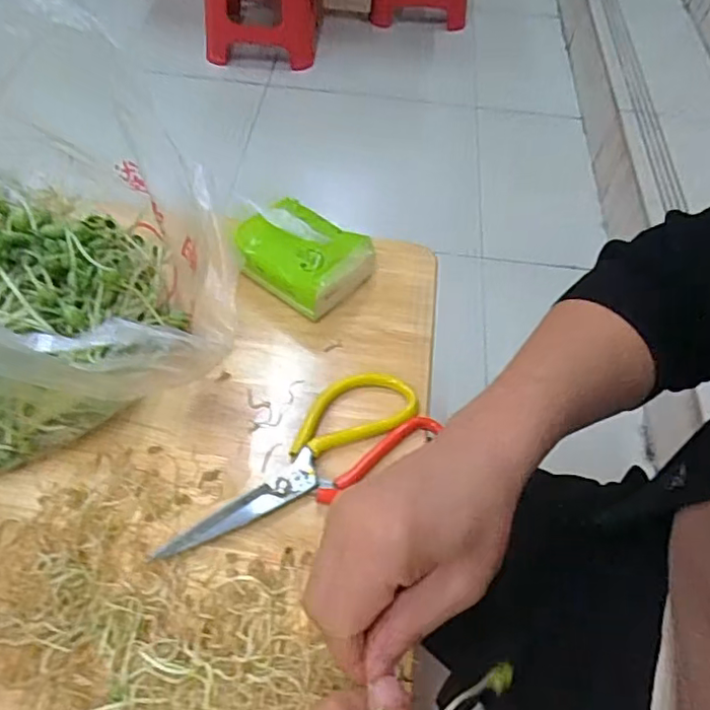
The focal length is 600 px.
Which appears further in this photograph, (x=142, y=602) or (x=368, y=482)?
(x=142, y=602)

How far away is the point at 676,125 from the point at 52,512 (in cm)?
149.5

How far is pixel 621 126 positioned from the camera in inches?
53.74

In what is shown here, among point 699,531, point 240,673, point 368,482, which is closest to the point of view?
point 699,531

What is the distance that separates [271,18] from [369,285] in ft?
5.605

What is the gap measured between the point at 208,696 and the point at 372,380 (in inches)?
9.64

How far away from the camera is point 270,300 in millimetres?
533

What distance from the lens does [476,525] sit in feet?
0.926

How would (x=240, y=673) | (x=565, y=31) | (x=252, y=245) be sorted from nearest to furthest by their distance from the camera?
(x=240, y=673)
(x=252, y=245)
(x=565, y=31)

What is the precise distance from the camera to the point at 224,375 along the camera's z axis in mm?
485

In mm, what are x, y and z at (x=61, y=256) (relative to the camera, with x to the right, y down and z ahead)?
(-208, -70, 425)

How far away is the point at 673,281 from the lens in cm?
40.5

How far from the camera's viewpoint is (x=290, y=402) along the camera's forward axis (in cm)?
47.7

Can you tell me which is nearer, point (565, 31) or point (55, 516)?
point (55, 516)

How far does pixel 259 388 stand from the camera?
1.577 feet

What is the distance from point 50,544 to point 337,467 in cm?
19.8

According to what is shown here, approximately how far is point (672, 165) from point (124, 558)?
1.484m

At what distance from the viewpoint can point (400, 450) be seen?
463 millimetres

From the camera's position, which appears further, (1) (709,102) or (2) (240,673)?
(1) (709,102)

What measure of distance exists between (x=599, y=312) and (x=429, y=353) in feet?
0.533

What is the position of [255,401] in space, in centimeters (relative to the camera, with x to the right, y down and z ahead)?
(-7.9, 3.6, 47.5)

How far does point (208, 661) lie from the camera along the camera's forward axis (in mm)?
355

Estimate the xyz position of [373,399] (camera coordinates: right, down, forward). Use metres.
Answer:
(0.015, 0.036, 0.485)
